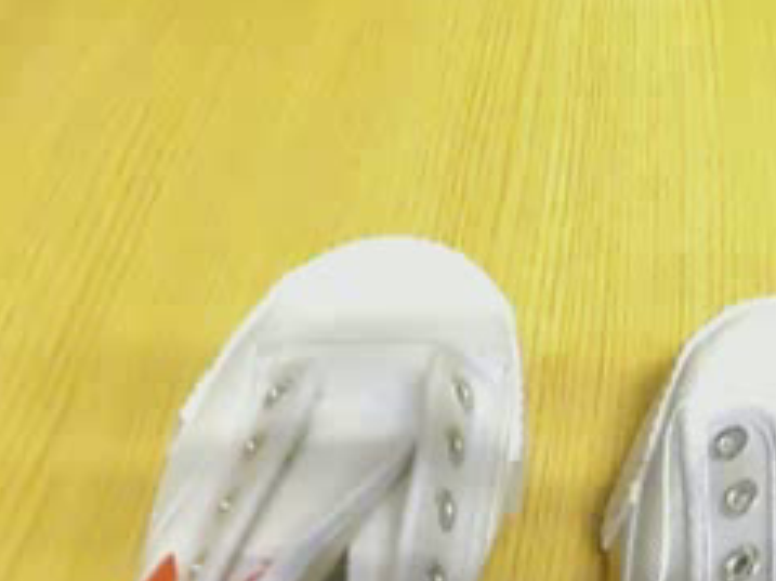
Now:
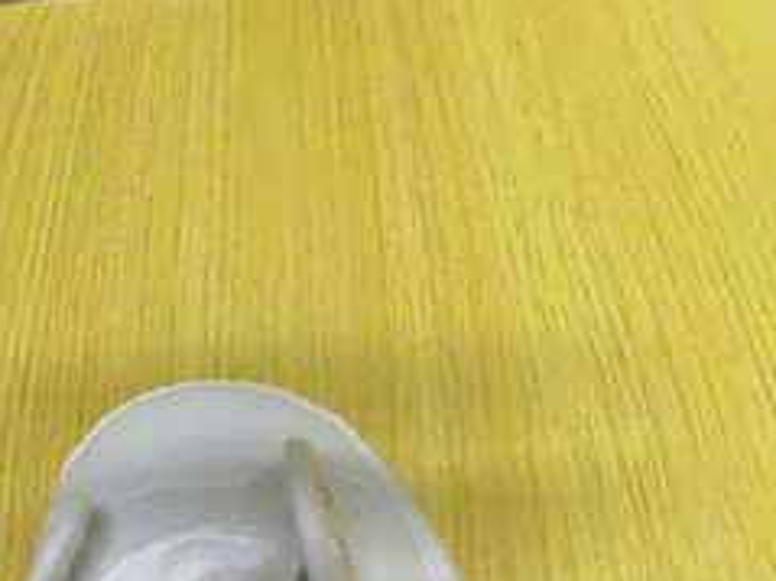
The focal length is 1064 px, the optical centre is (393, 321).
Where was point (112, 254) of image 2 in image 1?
[624, 207]
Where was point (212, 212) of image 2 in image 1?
[712, 186]
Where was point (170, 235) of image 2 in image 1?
[676, 199]
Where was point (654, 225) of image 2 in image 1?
out of view
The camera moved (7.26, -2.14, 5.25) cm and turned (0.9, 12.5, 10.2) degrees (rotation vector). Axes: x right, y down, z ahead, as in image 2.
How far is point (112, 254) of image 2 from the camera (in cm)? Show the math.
Same point in image 1: (624, 207)
Lens distortion: too large to triangulate
Depth: about 29.7 cm
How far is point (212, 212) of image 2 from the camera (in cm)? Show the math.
Same point in image 1: (712, 186)
Lens distortion: too large to triangulate
Depth: about 30.5 cm
